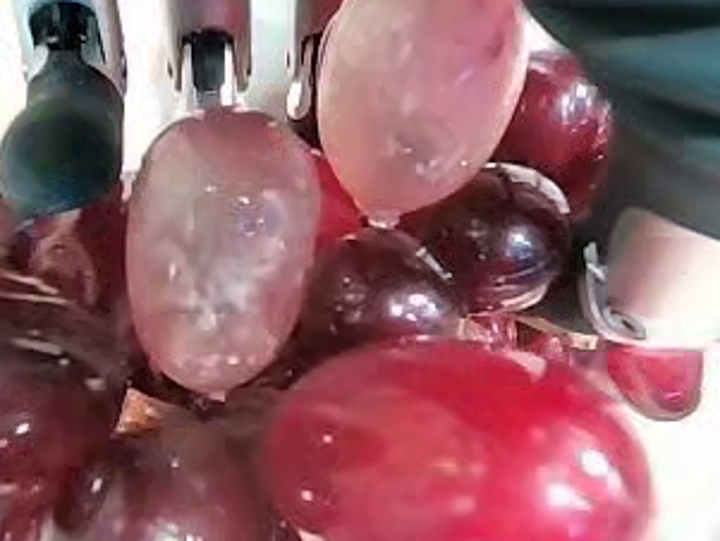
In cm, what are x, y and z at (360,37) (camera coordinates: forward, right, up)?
(9.5, 0.0, 3.0)

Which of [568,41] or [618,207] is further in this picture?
[618,207]

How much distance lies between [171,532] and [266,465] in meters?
0.012

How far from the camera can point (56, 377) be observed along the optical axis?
0.074 m

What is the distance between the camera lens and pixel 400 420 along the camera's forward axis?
0.071 m

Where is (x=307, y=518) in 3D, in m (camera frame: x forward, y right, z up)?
(0.076, -0.006, -0.025)

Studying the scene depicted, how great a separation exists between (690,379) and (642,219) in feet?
0.181

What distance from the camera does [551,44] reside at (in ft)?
0.360

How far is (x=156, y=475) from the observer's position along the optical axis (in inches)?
3.08

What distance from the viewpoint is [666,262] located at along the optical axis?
0.082 metres

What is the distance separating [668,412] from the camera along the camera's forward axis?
0.422 ft

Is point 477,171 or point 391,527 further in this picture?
point 477,171

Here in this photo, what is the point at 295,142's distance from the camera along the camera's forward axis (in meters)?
0.083

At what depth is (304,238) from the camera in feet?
0.261

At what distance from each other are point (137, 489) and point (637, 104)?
2.35 inches

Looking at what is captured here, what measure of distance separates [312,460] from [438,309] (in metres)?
0.023
